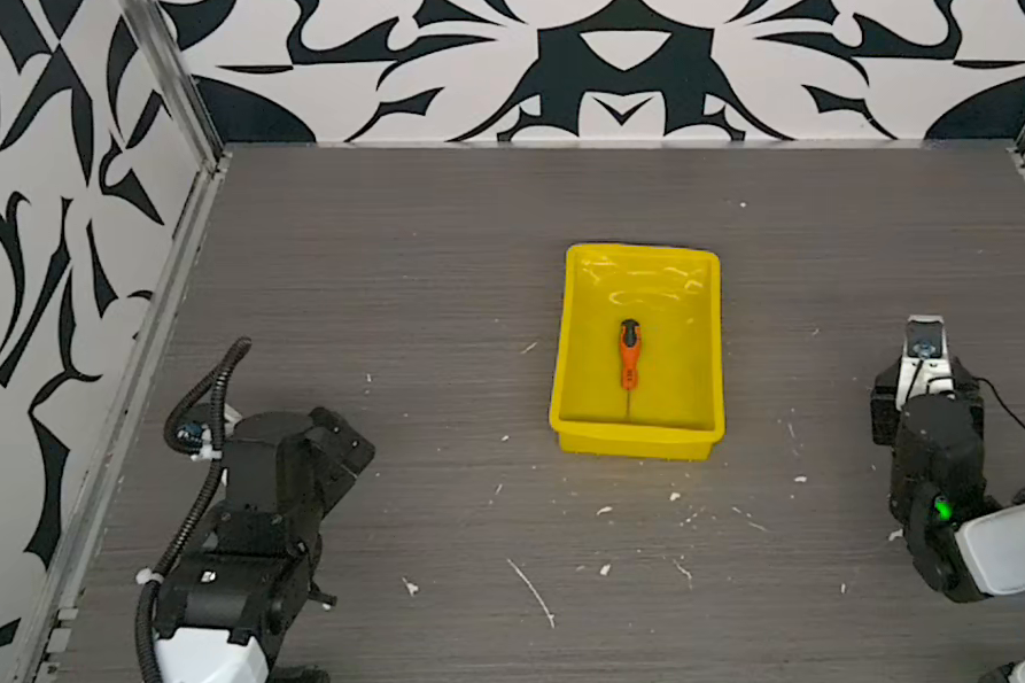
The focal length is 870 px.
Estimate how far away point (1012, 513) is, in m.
0.636
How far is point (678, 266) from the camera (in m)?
1.069
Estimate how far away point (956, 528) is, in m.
0.693
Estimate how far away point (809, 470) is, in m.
0.932
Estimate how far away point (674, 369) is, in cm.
102.1
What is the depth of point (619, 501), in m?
0.905
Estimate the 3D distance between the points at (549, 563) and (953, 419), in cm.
41.1
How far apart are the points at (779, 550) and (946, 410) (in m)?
0.251
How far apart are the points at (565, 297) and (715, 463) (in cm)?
24.4
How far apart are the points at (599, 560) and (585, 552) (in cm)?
1.6
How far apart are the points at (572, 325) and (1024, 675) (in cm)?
52.2
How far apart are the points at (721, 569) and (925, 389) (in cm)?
27.1
